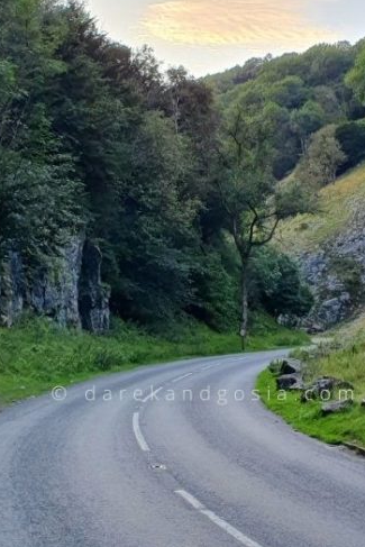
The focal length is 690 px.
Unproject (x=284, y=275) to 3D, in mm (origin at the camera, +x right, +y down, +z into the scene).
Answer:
(8635, 222, 58755)

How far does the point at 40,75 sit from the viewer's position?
107 ft

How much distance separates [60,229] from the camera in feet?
111

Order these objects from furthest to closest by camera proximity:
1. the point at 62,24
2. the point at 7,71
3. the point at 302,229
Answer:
the point at 302,229 → the point at 62,24 → the point at 7,71

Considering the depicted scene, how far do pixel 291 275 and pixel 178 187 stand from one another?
1520 centimetres

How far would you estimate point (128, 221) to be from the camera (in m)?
44.0

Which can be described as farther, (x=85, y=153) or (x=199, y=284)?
(x=199, y=284)

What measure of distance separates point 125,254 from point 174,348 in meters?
7.27

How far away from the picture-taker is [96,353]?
101ft

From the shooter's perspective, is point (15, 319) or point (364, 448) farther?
point (15, 319)

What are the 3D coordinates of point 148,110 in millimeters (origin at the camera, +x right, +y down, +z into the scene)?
(-2323, -11081, 47448)

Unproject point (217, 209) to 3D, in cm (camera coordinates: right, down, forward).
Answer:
(272, -503, 5481)

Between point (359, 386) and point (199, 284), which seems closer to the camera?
point (359, 386)

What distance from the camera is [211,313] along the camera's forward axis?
5029 cm

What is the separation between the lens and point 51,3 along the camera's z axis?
36383mm

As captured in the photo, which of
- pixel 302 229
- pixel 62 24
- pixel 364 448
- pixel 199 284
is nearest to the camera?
pixel 364 448

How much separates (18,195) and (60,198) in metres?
2.72

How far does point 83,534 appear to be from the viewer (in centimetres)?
705

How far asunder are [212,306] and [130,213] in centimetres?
1036

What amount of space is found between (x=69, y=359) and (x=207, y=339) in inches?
732

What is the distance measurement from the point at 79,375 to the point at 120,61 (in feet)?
81.9

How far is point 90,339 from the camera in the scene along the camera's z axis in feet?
111

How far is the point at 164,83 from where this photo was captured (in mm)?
53017
